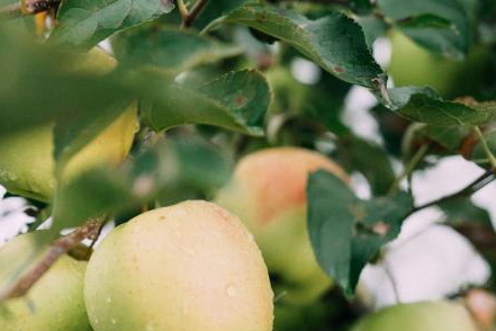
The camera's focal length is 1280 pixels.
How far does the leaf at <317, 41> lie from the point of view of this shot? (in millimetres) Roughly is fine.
547 mm
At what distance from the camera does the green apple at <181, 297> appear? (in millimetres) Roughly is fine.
507 mm
